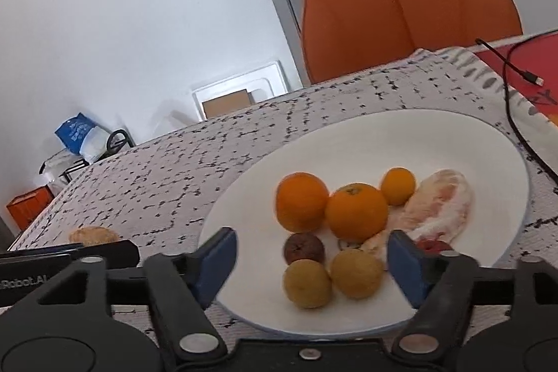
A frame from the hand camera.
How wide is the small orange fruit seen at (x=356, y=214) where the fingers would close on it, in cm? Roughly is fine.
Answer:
about 4 cm
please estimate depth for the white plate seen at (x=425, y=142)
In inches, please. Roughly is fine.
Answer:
about 11 in
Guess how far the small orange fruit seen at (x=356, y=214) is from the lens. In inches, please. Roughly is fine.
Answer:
about 8 in
